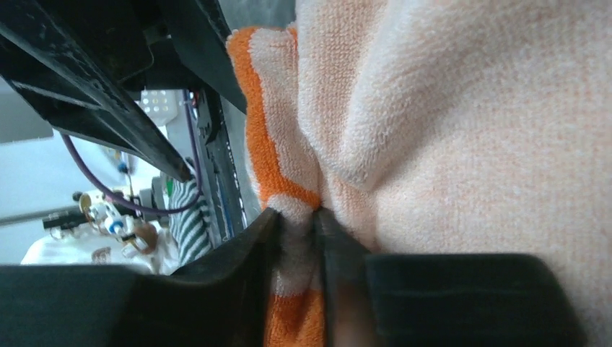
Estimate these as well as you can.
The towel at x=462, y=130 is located 84 mm from the end effector's fingertips.
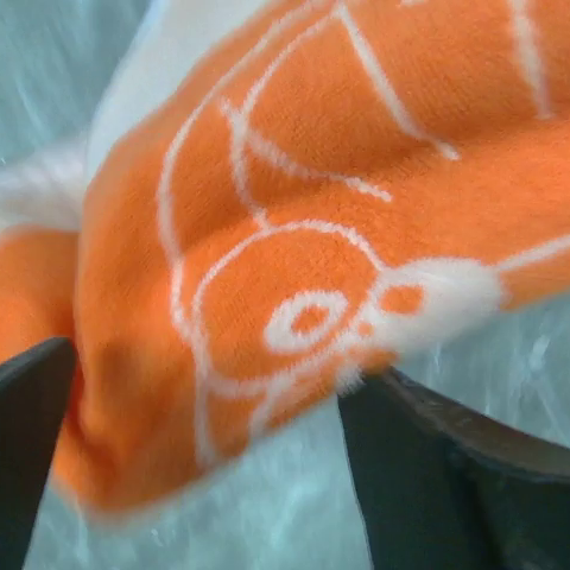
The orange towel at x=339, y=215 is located 56 mm from the end effector's fingertips.
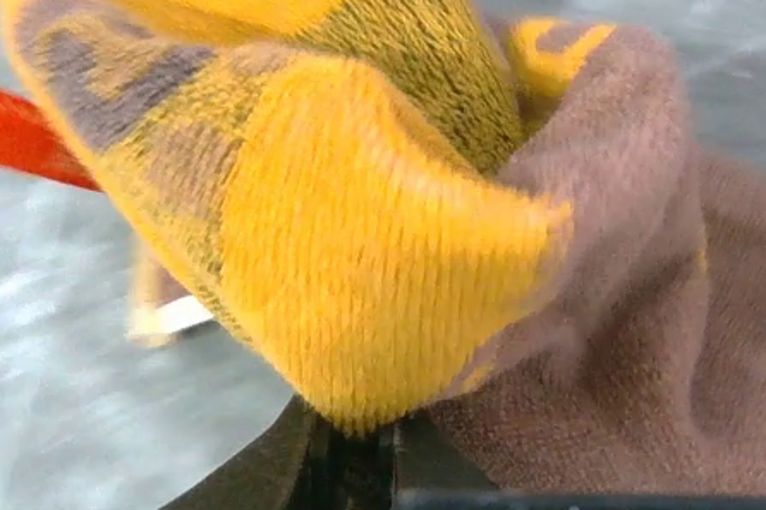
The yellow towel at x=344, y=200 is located 62 mm from the end effector's fingertips.
